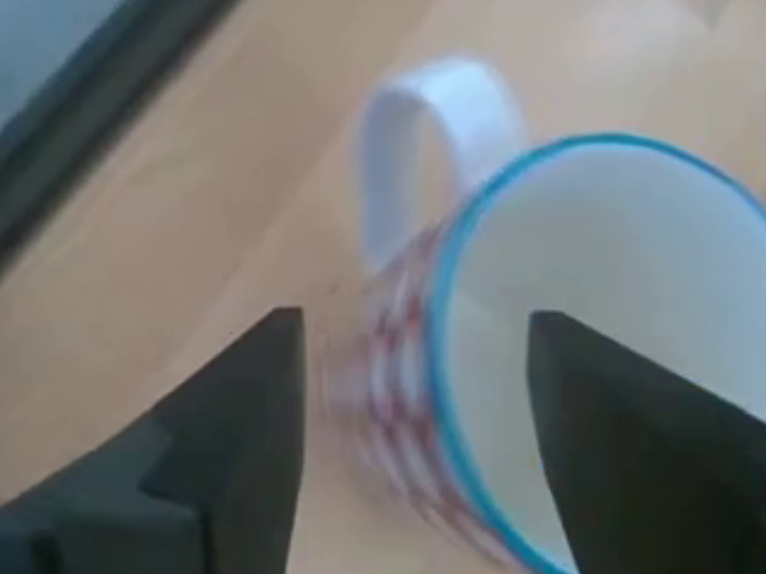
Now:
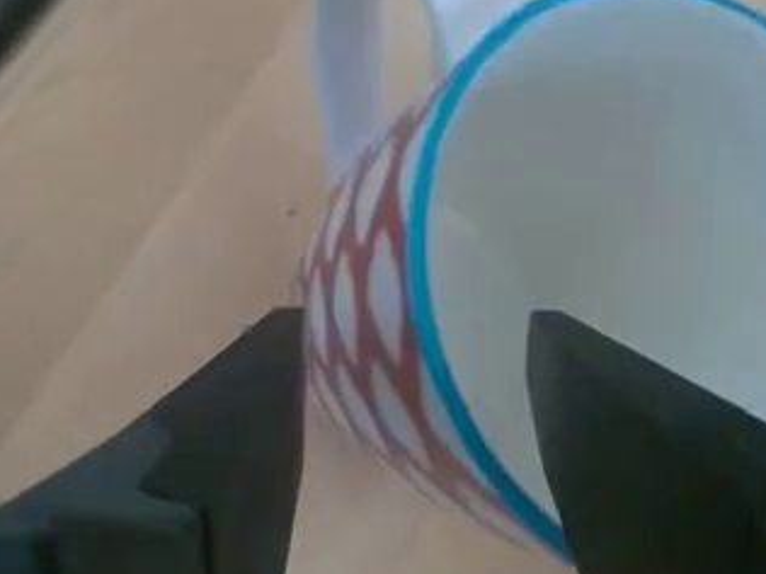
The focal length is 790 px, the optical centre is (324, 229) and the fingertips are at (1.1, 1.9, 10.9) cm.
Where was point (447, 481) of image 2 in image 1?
[458, 509]
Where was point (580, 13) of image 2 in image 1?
[567, 161]
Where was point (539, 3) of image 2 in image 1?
[534, 156]
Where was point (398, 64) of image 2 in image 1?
[424, 192]
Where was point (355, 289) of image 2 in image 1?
[385, 360]
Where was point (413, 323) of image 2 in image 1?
[432, 389]
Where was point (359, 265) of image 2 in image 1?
[393, 344]
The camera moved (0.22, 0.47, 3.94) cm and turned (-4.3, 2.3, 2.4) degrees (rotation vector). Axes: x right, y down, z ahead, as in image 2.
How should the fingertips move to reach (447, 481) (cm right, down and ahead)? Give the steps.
Match in image 1: (458, 509)
Lens distortion: small
With the camera's turn undone = (458, 509) rotated by (4.3, -2.3, -2.4) degrees = (433, 437)
Shift in y = 437 − 481 = -44 px
Pixels from centre = 437 − 229 = 208 px
Depth = (focal length × move down − pixels from centre × move ahead) ÷ shift = (790 × 0.47 − 208 × 3.94) ÷ (-44) = (371.3 − 819.52) ÷ (-44) = -448.22 ÷ (-44) = 10.2 cm
Right of the camera = (x − centre x) × depth ÷ focal length = (447 − 324) × 10.2 ÷ 790 = 1.6 cm
Down from the camera = (y − centre y) × depth ÷ focal length = (481 − 229) × 10.2 ÷ 790 = 3.3 cm
From the fingertips = (right, down, depth) − fingertips = (1.6, 3.3, 10.2) − (1.1, 1.9, 10.9) = (0.5, 1.4, -0.7) cm
Between the fingers? maybe
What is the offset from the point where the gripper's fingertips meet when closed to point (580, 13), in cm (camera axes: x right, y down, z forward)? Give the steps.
Match in image 1: (567, 161)
Lens distortion: small
With the camera's turn undone = (567, 161) rotated by (4.3, -2.3, -2.4) degrees = (531, 92)
Shift in y = 92 − 13 = 79 px
Pixels from centre = 92 − 229 = -137 px
Depth = (focal length × move down − pixels from centre × move ahead) ÷ shift = (790 × 0.47 − (-137) × 3.94) ÷ 79 = (371.3 − (-539.78)) ÷ 79 = 911.08 ÷ 79 = 11.5 cm
Right of the camera = (x − centre x) × depth ÷ focal length = (580 − 324) × 11.5 ÷ 790 = 3.7 cm
Down from the camera = (y − centre y) × depth ÷ focal length = (13 − 229) × 11.5 ÷ 790 = -3.1 cm
From the fingertips = (right, down, depth) − fingertips = (3.7, -3.1, 11.5) − (1.1, 1.9, 10.9) = (2.6, -5.0, 0.6) cm
Between the fingers? no
